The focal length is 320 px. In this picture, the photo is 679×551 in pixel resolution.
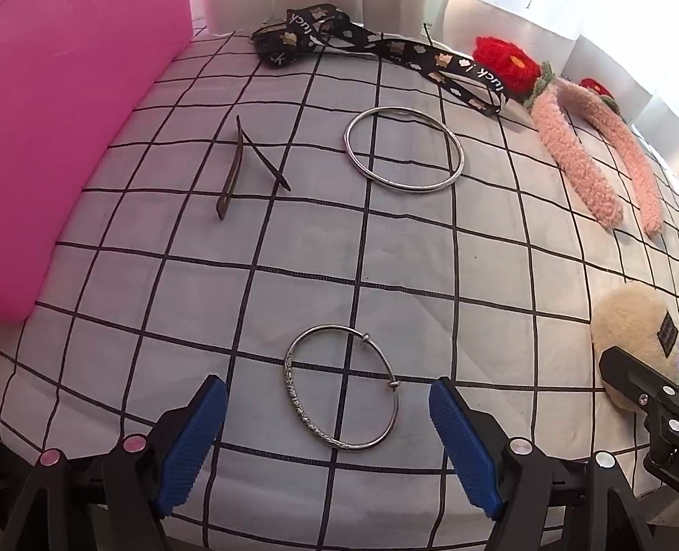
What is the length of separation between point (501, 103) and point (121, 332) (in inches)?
10.58

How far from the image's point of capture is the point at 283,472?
0.351ft

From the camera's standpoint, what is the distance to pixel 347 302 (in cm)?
13.8

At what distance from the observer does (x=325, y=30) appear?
0.226 metres

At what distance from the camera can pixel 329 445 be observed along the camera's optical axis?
113 millimetres

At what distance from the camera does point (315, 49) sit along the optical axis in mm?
218

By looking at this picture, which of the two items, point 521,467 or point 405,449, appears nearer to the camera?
point 521,467

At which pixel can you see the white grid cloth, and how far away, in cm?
(486,270), 14.9 cm

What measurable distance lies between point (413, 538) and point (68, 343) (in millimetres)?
186

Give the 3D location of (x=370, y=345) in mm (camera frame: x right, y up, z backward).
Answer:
(13, -28, -127)

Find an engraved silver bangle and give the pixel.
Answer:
(290,391)

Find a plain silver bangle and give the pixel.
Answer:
(351, 142)

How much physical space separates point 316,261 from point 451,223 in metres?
0.072

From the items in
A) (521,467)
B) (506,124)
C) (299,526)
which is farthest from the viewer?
(506,124)

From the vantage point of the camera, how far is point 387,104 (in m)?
0.193

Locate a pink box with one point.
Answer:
[24,128]

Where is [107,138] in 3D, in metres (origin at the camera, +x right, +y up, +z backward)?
(-0.154, 0.096, -0.161)

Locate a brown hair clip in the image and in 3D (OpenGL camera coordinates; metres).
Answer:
(232,176), at (-0.057, 0.054, -0.161)

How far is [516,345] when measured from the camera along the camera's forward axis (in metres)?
0.135

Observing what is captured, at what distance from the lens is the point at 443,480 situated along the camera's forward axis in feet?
0.357

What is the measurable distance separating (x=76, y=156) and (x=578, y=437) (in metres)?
0.322

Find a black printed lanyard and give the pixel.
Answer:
(381, 50)

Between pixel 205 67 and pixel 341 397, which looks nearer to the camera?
pixel 341 397
